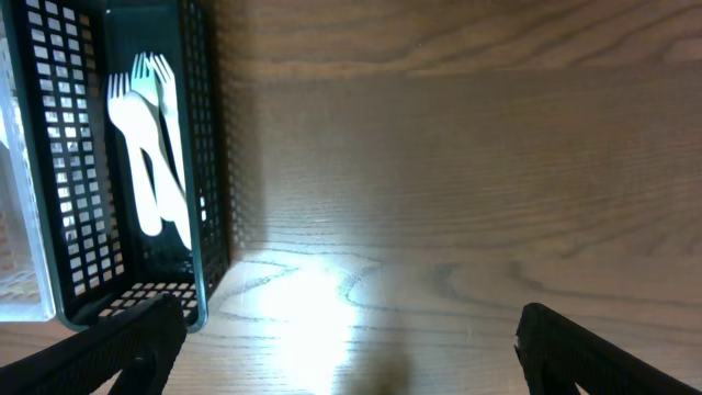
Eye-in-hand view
1. To aim at the black basket at (77, 38), where should the TCP go, across and up or down?
Options: 23 centimeters to the left; 7 centimeters down | 23 centimeters to the right; 7 centimeters up | 23 centimeters to the right; 7 centimeters down | 23 centimeters to the left; 7 centimeters up
23 centimeters to the left; 7 centimeters up
2. With 49 centimeters more along my pointing direction, would I still be short of the black basket at (77, 38)?
Options: Yes | No
No
3. sideways and vertical correction to aim the gripper at the white plastic fork at (117, 81)?
Options: 22 centimeters to the left; 3 centimeters down | 22 centimeters to the right; 3 centimeters down | 22 centimeters to the left; 3 centimeters up | 22 centimeters to the right; 3 centimeters up
22 centimeters to the left; 3 centimeters up
4. Tool tip moves 59 centimeters along its heading. Still short of the white plastic fork at (117, 81) afterwards?
Options: Yes | No
No
